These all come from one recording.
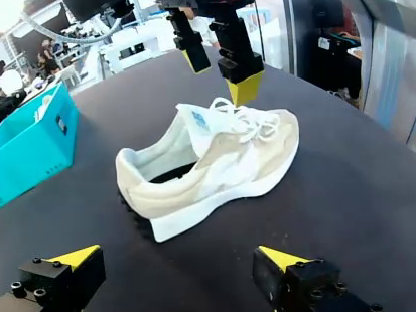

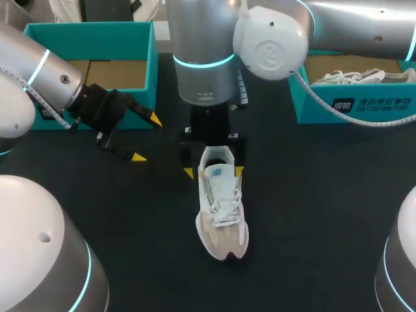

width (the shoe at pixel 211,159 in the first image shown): 138 mm
